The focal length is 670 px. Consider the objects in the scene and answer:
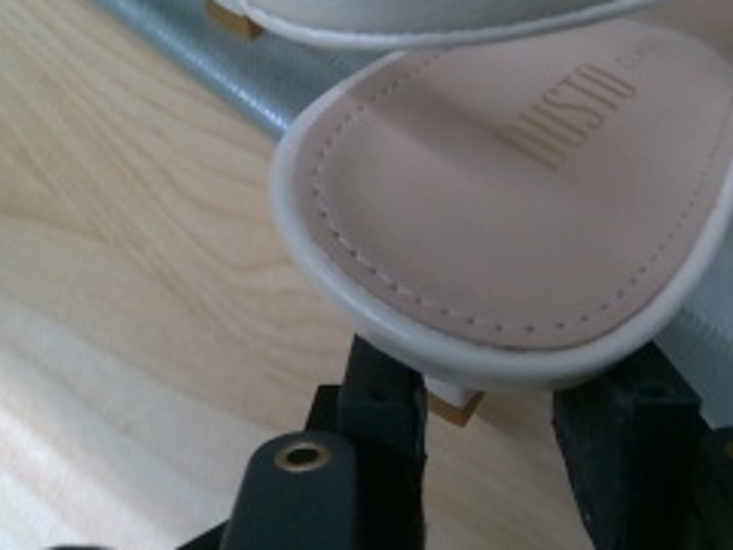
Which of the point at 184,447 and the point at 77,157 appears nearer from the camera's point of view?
the point at 184,447

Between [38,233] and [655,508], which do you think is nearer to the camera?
[655,508]

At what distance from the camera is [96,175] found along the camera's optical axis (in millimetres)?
181

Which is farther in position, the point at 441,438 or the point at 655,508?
the point at 441,438

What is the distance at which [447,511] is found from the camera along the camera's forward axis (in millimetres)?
143

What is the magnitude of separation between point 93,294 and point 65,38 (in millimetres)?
78

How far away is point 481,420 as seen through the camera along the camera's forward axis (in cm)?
15.0

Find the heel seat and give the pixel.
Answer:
(508, 224)

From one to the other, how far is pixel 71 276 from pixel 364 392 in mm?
119

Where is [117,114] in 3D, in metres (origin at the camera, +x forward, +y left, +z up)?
(0.187, 0.066, 0.043)

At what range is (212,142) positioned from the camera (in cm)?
18.2

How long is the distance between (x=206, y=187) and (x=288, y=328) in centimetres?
4.4

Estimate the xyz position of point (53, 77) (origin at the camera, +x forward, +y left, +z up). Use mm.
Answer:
(193, 85, 54)

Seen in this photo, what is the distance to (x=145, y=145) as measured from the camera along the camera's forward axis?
183mm

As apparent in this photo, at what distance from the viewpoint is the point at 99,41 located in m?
0.196

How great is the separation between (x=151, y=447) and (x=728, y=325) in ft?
0.452

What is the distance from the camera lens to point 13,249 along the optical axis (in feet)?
0.577

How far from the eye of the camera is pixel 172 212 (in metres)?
0.175
